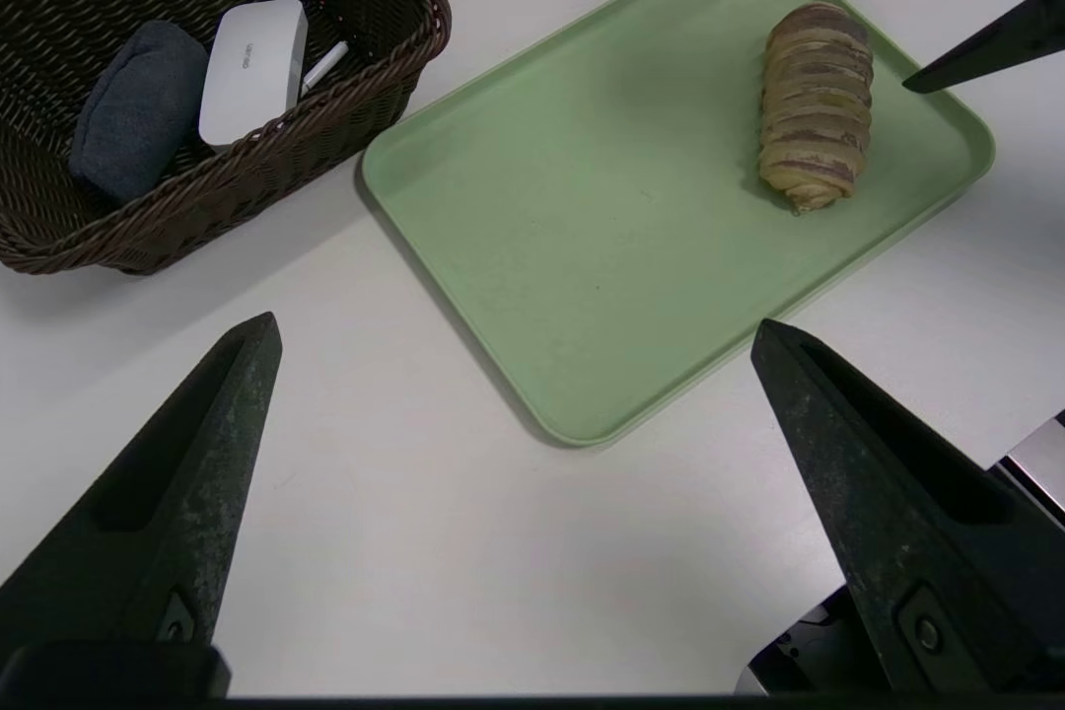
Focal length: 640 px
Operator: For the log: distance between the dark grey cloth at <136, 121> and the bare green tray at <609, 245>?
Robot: 32.3 cm
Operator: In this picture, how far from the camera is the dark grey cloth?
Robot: 41.2 cm
